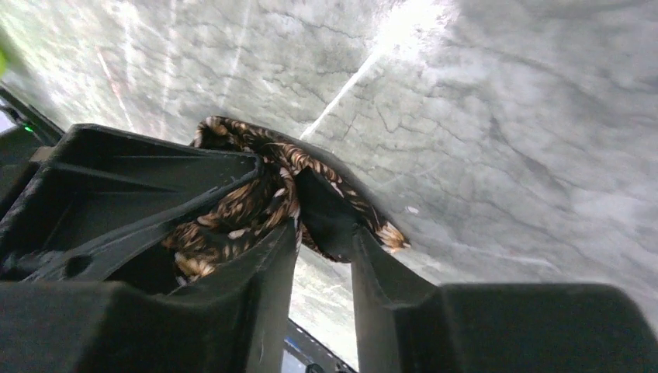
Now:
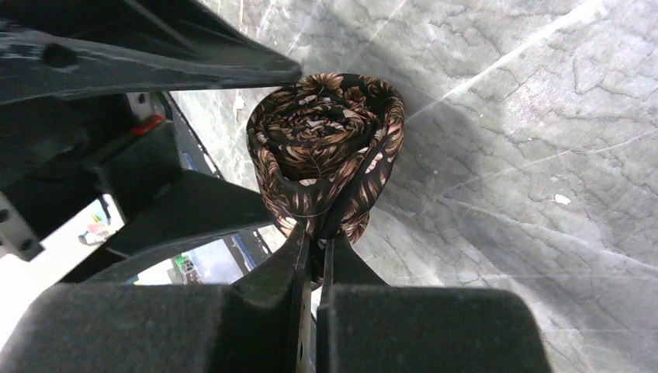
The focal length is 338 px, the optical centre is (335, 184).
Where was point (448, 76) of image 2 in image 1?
[296, 122]
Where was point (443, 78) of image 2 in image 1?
[293, 123]
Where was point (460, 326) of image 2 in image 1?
on the gripper
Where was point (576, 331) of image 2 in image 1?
hidden
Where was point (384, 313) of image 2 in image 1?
on the gripper
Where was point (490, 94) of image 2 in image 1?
[332, 134]
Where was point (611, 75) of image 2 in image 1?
[405, 118]
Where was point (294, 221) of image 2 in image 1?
moved
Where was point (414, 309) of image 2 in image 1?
on the gripper
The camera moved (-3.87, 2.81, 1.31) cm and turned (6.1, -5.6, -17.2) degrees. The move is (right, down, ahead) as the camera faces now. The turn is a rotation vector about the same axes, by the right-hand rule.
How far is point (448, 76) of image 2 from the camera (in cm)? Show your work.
Match in image 1: (296, 122)
Lens distortion: small
Corrected for the turn = (296, 122) rotated by (-6.1, 5.6, 17.2) degrees = (343, 155)
Parallax in x = 343 - 448 = -105 px
Pixels from centre = 343 - 335 = 8 px
Depth = (focal length * move right - pixels from centre * move ahead) / parallax = (338 * (-3.87) - 8 * 1.31) / (-105) = (-1308.06 - 10.48) / (-105) = -1318.54 / (-105) = 12.6 cm
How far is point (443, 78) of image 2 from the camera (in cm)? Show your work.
Match in image 1: (293, 123)
Lens distortion: small
Corrected for the turn = (293, 123) rotated by (-6.1, 5.6, 17.2) degrees = (340, 155)
Parallax in x = 340 - 443 = -103 px
Pixels from centre = 340 - 335 = 5 px
Depth = (focal length * move right - pixels from centre * move ahead) / parallax = (338 * (-3.87) - 5 * 1.31) / (-103) = (-1308.06 - 6.55) / (-103) = -1314.61 / (-103) = 12.8 cm
